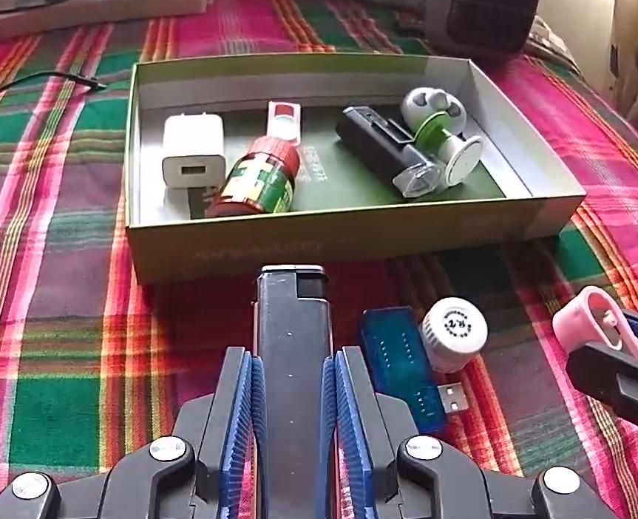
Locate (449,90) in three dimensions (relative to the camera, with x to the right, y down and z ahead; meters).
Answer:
(0.103, -0.130, 0.327)

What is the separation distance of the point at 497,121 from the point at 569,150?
8.9cm

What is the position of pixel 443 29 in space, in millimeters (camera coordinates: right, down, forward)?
(123, -220, 390)

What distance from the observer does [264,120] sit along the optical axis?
278 mm

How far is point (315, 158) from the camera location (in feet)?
0.852

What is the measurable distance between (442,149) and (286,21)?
0.255 m

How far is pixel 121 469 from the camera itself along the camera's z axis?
0.233 feet

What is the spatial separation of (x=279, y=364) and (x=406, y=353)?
0.070m

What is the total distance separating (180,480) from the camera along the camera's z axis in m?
0.074

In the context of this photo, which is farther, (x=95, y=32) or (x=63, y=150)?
(x=95, y=32)

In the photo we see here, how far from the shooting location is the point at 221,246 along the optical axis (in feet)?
0.591

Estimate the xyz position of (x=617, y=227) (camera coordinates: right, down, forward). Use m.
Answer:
(0.213, -0.021, 0.273)

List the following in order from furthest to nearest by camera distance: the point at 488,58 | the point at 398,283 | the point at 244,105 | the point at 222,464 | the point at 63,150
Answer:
1. the point at 488,58
2. the point at 244,105
3. the point at 63,150
4. the point at 398,283
5. the point at 222,464

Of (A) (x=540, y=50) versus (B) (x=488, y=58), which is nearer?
(B) (x=488, y=58)

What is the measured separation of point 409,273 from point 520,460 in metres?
0.102

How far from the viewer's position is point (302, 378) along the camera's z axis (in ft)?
0.390

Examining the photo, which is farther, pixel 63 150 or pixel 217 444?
pixel 63 150

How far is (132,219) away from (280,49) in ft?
0.761

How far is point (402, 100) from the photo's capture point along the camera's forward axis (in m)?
0.295

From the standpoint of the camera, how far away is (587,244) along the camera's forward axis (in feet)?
0.833

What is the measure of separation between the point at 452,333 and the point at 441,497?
11.3cm

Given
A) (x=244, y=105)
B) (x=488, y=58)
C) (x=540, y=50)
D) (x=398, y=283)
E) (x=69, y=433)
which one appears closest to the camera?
(x=69, y=433)

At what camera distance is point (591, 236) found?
0.258m
